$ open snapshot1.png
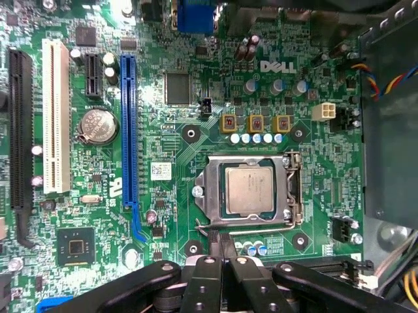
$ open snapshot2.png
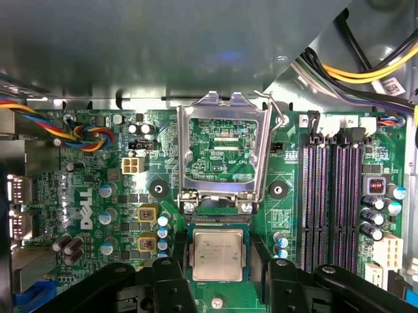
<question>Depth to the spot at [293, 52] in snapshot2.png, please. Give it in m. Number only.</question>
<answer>0.087</answer>
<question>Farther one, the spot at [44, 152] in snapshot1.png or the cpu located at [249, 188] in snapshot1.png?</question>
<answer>cpu located at [249, 188] in snapshot1.png</answer>
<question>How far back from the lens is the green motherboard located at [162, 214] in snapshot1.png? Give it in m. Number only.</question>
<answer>0.166</answer>
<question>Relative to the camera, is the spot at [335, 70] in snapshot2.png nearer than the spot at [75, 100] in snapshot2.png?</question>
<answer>yes</answer>
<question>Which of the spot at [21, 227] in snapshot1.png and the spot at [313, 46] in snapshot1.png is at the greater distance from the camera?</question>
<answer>spot at [313, 46] in snapshot1.png</answer>
